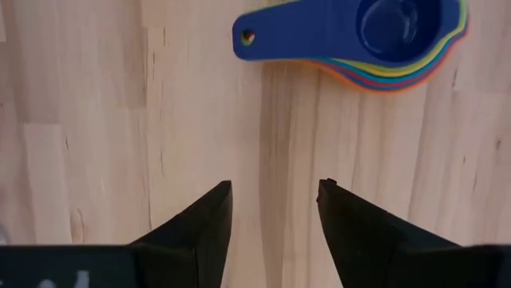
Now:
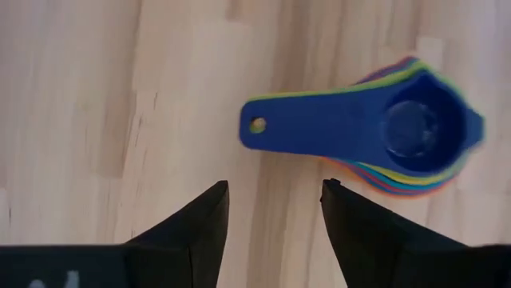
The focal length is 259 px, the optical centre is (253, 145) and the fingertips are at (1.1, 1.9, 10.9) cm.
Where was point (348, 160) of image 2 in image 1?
[329, 59]
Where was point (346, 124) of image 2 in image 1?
[325, 25]
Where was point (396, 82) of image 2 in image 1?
out of view
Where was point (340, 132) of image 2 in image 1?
[319, 33]
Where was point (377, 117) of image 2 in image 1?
[352, 13]
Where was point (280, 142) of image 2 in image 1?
[269, 50]
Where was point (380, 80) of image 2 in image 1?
out of view
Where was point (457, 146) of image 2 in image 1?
[434, 34]
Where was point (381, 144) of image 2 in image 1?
[358, 40]
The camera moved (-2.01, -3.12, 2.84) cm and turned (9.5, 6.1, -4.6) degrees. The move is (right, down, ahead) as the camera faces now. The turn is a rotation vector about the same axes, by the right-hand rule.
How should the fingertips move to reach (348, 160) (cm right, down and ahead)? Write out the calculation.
In image 1: (329, 59)
Lens distortion: small
Corrected for the turn = (329, 59) rotated by (-9.5, -6.1, 4.6) degrees = (302, 111)
Disparity in y = 111 − 160 = -49 px
Pixels from centre = 111 − 145 = -34 px
Depth = (focal length × move down − pixels from centre × move ahead) / disparity = (259 × (-3.12) − (-34) × 2.84) / (-49) = (-808.08 − (-96.56)) / (-49) = -711.52 / (-49) = 14.5 cm
Right of the camera = (x − centre x) × depth / focal length = (348 − 253) × 14.5 / 259 = 5.3 cm
Down from the camera = (y − centre y) × depth / focal length = (160 − 145) × 14.5 / 259 = 0.8 cm
From the fingertips = (right, down, depth) − fingertips = (5.3, 0.8, 14.5) − (1.1, 1.9, 10.9) = (4.2, -1.1, 3.6) cm
Between the fingers? no
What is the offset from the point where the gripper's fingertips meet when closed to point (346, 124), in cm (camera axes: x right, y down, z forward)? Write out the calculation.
In image 1: (325, 25)
Lens distortion: small
Corrected for the turn = (325, 25) rotated by (-9.5, -6.1, 4.6) degrees = (300, 80)
Disparity in x = 300 − 346 = -46 px
Pixels from centre = 300 − 253 = 47 px
Depth = (focal length × move right − pixels from centre × move ahead) / disparity = (259 × (-2.01) − 47 × 2.84) / (-46) = (-520.59 − 133.48) / (-46) = -654.07 / (-46) = 14.2 cm
Right of the camera = (x − centre x) × depth / focal length = (346 − 253) × 14.2 / 259 = 5.1 cm
Down from the camera = (y − centre y) × depth / focal length = (124 − 145) × 14.2 / 259 = -1.2 cm
From the fingertips = (right, down, depth) − fingertips = (5.1, -1.2, 14.2) − (1.1, 1.9, 10.9) = (4.0, -3.1, 3.3) cm
Between the fingers? no
